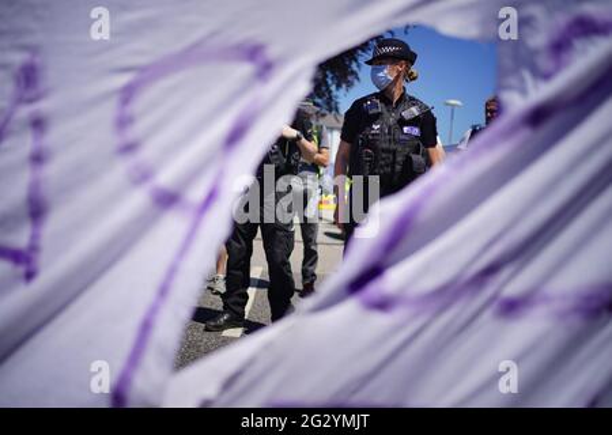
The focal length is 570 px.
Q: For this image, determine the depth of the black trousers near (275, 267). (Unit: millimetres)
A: 3398 millimetres
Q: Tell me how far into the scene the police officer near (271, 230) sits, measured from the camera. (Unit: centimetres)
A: 340.5 centimetres
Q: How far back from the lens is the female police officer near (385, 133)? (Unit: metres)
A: 3.058 metres
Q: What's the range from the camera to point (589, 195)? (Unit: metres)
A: 1.874 metres
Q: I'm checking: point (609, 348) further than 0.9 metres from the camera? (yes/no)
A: yes
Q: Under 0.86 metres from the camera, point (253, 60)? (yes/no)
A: no
